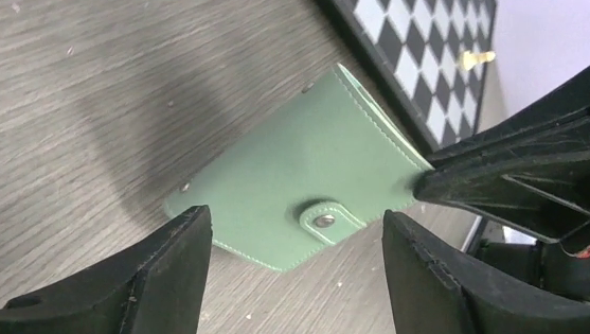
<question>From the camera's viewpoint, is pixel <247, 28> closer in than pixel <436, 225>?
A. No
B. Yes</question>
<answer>B. Yes</answer>
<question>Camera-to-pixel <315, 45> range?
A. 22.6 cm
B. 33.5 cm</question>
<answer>B. 33.5 cm</answer>
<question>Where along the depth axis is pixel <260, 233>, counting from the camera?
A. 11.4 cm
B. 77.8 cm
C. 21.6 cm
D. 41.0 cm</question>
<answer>C. 21.6 cm</answer>
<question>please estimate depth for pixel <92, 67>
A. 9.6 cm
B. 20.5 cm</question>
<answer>B. 20.5 cm</answer>
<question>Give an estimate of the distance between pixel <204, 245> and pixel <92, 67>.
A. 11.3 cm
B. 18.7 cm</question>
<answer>A. 11.3 cm</answer>
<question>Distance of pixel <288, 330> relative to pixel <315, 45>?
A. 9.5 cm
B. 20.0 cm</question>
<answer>B. 20.0 cm</answer>
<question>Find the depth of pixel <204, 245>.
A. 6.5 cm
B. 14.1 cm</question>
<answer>B. 14.1 cm</answer>
